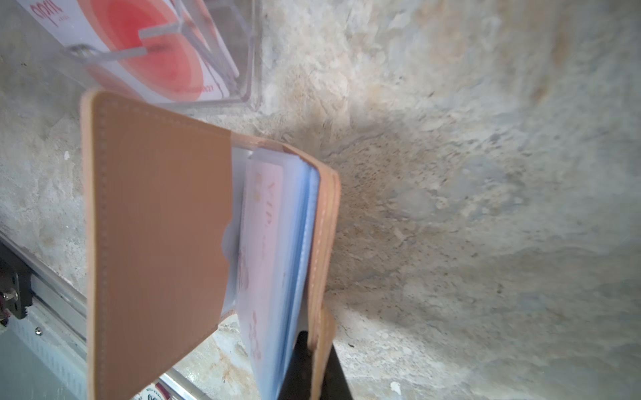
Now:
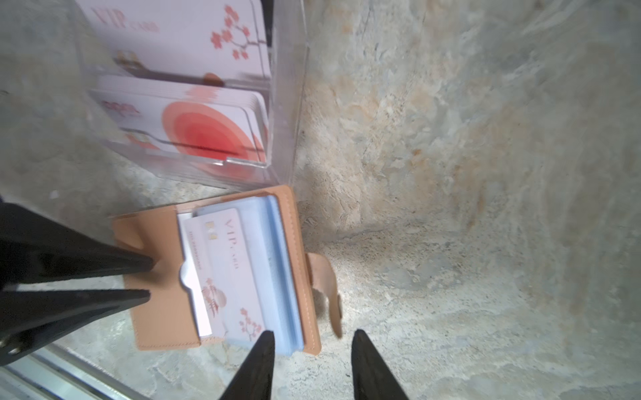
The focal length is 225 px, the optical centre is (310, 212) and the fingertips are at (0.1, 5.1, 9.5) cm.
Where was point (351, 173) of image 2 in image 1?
[332, 57]
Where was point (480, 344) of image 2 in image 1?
[567, 307]
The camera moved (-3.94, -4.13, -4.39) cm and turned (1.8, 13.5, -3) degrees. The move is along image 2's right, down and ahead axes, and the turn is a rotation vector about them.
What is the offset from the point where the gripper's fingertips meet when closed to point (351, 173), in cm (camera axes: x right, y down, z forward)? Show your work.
Match in image 1: (332, 57)
Lens distortion: small
With the camera's turn undone = (332, 57) rotated by (-1.8, -13.5, 3) degrees = (287, 67)
Disparity in y = 67 - 173 = -106 px
Pixels from centre = 67 - 212 = -145 px
Depth = (focal length * move down - pixels from centre * move ahead) / disparity = (225 * (-4.13) - (-145) * (-4.39)) / (-106) = (-929.25 - 636.55) / (-106) = -1565.8 / (-106) = 14.8 cm
Right of the camera: about 2.7 cm
Down from the camera: about -2.4 cm
Offset = (right, down, depth) - fingertips = (2.7, -2.4, 14.8) - (0.1, 5.1, 9.5) = (2.6, -7.5, 5.3) cm
Between the fingers? no
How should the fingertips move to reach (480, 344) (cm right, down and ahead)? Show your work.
Match in image 1: (567, 307)
Lens distortion: small, but non-square pixels can throw off triangulation
Estimated depth: about 15.5 cm
Right of the camera: about 11.8 cm
Down from the camera: about 8.5 cm
Offset = (right, down, depth) - fingertips = (11.8, 8.5, 15.5) - (0.1, 5.1, 9.5) = (11.7, 3.4, 6.0) cm
Between the fingers? no
